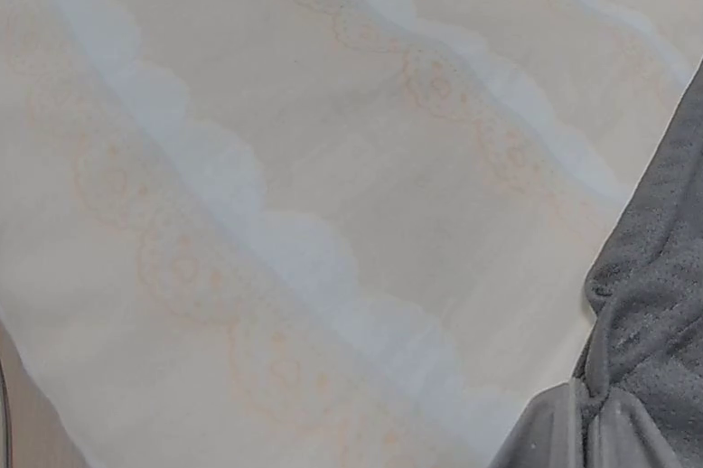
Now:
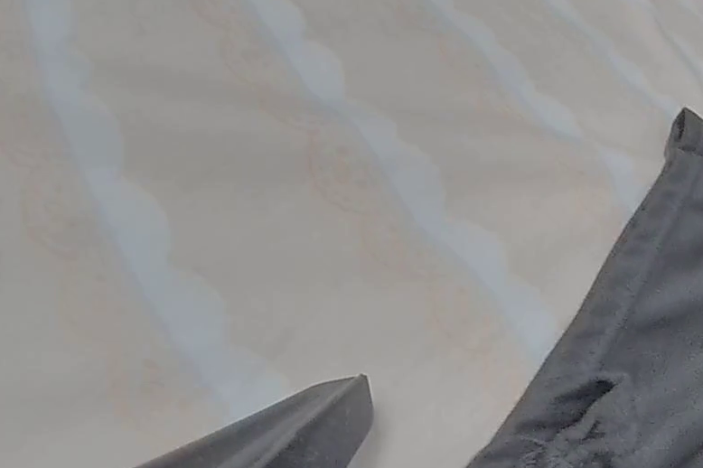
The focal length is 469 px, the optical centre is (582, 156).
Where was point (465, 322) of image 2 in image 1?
[642, 60]
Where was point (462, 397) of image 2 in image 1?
[655, 105]
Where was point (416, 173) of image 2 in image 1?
out of view
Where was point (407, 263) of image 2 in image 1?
[592, 23]
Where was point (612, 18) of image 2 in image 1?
out of view
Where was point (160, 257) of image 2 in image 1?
[418, 10]
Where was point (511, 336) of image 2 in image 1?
[673, 73]
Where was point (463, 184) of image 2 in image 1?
out of view
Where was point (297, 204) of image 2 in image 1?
out of view
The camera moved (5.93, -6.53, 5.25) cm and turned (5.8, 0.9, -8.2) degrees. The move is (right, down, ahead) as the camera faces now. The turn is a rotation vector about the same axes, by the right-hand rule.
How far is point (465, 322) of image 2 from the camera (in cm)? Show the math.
Match in image 1: (642, 60)
Lens distortion: too large to triangulate
Estimated depth ≈ 13.4 cm
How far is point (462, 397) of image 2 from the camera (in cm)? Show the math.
Match in image 1: (655, 105)
Lens distortion: too large to triangulate
Estimated depth ≈ 12.1 cm
